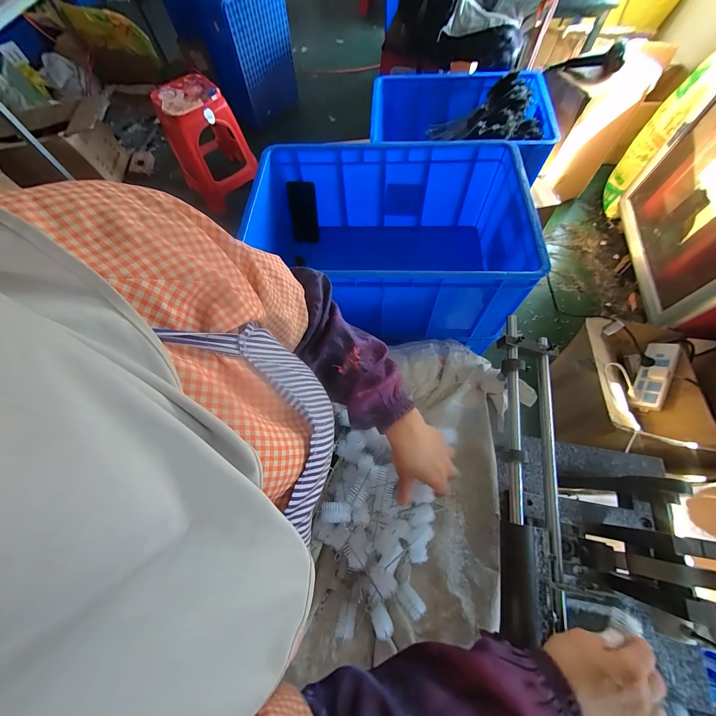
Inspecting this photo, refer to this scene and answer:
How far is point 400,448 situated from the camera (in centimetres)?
35.8

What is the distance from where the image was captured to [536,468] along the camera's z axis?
1.682ft

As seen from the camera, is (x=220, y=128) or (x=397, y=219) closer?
(x=397, y=219)

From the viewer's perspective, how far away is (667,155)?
1166 millimetres

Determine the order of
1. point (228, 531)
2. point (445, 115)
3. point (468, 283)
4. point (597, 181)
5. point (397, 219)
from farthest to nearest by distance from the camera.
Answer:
1. point (597, 181)
2. point (445, 115)
3. point (397, 219)
4. point (468, 283)
5. point (228, 531)

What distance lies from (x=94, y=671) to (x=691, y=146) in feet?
6.170

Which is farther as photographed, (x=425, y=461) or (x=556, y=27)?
(x=556, y=27)

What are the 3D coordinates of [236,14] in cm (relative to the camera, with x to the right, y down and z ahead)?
(-66.9, -188.8, 165.6)

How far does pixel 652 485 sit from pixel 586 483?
0.076 meters

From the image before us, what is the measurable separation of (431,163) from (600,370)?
2.638ft

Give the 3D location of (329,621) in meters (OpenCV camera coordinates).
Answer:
(-0.041, 0.381, 0.436)

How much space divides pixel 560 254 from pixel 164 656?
6.174ft

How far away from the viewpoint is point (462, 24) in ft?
3.933

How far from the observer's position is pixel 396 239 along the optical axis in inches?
38.21

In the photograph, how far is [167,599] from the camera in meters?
0.139

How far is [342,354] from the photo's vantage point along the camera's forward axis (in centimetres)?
36.9

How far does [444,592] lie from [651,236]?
1966mm

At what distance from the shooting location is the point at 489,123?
3.231ft

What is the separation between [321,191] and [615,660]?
3.355 feet

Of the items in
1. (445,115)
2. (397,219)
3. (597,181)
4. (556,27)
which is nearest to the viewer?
(397,219)

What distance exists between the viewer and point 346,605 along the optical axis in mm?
449

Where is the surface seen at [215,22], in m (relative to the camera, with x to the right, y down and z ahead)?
(-0.788, -1.861, 1.670)

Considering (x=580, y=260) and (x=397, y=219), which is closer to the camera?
(x=397, y=219)
